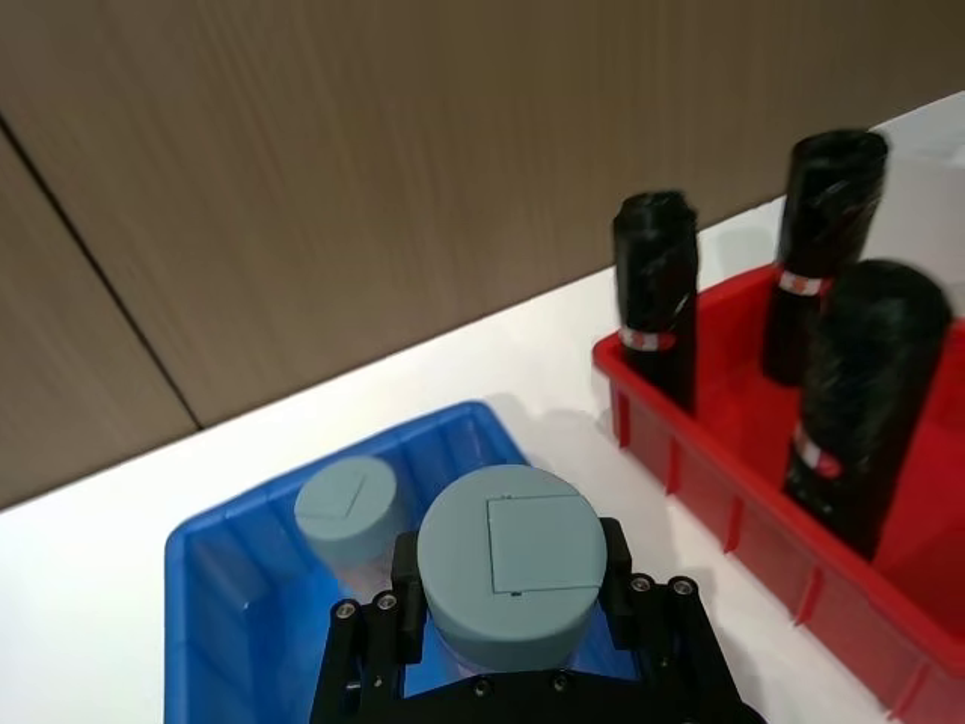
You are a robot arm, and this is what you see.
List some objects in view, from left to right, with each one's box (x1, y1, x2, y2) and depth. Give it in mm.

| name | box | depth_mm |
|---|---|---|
| blue plastic tray | [164, 403, 635, 724] | 316 |
| red plastic tray | [594, 267, 965, 724] | 202 |
| black bottle | [612, 192, 698, 412] | 280 |
| black bottle | [763, 130, 888, 385] | 290 |
| black bottle | [784, 259, 953, 560] | 188 |

